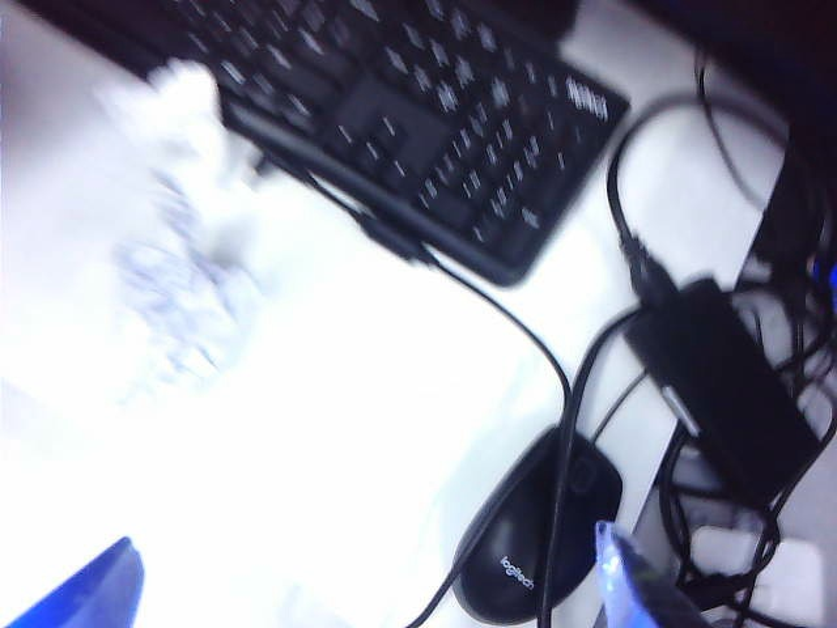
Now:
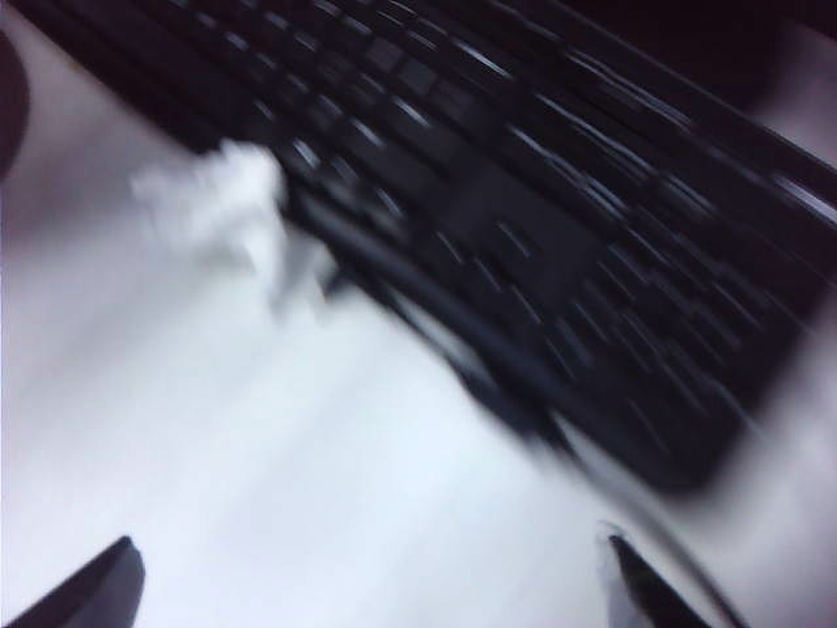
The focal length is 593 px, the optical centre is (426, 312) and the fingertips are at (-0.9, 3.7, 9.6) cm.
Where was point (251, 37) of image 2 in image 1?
out of view
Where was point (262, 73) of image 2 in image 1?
[194, 17]
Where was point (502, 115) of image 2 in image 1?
[376, 43]
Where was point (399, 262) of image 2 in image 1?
[307, 145]
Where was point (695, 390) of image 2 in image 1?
[516, 220]
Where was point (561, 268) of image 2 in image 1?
[424, 146]
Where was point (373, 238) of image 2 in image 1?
[287, 131]
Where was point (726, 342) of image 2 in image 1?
[533, 188]
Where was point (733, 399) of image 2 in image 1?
[540, 224]
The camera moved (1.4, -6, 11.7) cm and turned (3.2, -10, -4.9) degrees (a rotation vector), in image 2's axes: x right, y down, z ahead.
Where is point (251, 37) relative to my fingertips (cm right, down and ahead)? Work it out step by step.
In image 1: out of view, so can't triangulate
Depth by eye ~ 28.3 cm
Right of the camera ~ -8.2 cm
Down from the camera ~ -13.0 cm
From the fingertips = (right, down, depth) - fingertips = (-8.2, -13.0, 28.3) - (-0.9, 3.7, 9.6) = (-7.3, -16.7, 18.7) cm
Between the fingers? no
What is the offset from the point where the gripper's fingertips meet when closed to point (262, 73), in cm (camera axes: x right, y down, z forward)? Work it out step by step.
In image 1: (194, 17)
Lens distortion: small
Without the rotation = (194, 17) rotated by (-3.2, 10, 4.9) degrees = (333, 57)
Parallax in x = 333 - 262 = 71 px
Pixels from centre = 333 - 426 = -93 px
Depth = (focal length * move right - pixels from centre * move ahead) / parallax = (593 * 1.4 - (-93) * 11.7) / 71 = (830.2 - (-1088.1)) / 71 = 1918.3 / 71 = 27.0 cm
Right of the camera = (x - centre x) * depth / focal length = (262 - 426) * 27.0 / 593 = -7.5 cm
Down from the camera = (y - centre y) * depth / focal length = (73 - 312) * 27.0 / 593 = -10.9 cm
From the fingertips = (right, down, depth) - fingertips = (-7.5, -10.9, 27.0) - (-0.9, 3.7, 9.6) = (-6.6, -14.6, 17.4) cm
Between the fingers? no
